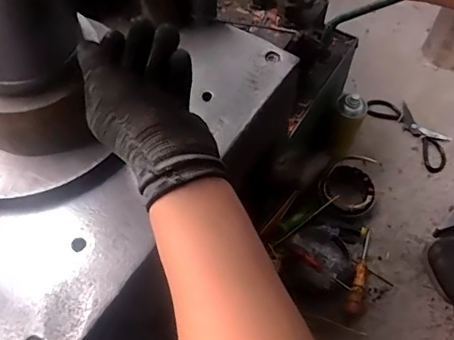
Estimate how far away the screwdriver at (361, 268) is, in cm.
89.8
